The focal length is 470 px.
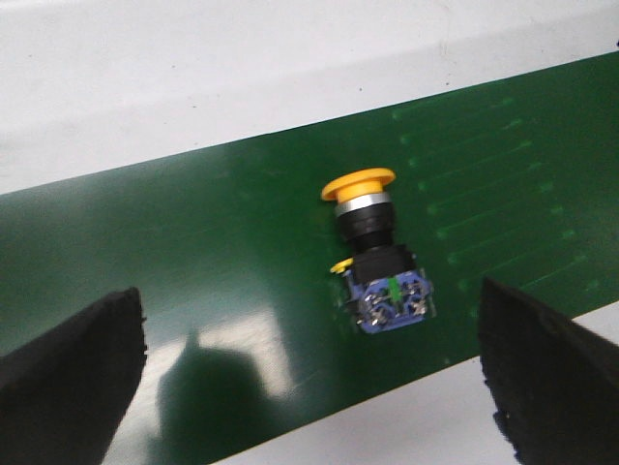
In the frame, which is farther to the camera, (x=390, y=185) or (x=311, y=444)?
(x=311, y=444)

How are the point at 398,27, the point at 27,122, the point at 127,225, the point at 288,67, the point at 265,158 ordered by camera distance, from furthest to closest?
the point at 398,27 > the point at 288,67 > the point at 27,122 > the point at 265,158 > the point at 127,225

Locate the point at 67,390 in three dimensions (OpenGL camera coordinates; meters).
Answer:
(-0.040, -0.030, -0.079)

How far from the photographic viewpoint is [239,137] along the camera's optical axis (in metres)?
0.337

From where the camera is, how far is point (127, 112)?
33.1 centimetres

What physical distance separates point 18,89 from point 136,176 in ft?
0.474

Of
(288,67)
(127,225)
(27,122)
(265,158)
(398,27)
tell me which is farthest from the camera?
(398,27)

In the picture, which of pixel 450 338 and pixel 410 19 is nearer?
pixel 450 338

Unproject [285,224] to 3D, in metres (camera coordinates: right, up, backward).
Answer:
(-0.013, -0.007, -0.257)

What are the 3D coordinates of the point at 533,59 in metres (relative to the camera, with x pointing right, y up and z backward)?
(0.183, 0.124, -0.392)

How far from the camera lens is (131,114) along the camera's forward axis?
0.331 meters

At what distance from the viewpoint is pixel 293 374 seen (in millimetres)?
234

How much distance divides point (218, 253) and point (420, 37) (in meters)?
0.251

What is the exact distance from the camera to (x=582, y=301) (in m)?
0.256

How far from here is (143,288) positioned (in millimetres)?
237

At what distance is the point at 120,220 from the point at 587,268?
0.251m

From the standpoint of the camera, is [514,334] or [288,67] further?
[288,67]

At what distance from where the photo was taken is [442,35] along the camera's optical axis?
38.6 centimetres

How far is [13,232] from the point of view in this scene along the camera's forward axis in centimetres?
23.5

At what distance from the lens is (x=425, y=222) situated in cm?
25.7

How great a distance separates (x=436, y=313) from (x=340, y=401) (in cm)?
6.6

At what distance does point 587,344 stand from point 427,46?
0.343 m

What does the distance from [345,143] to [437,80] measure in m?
0.140
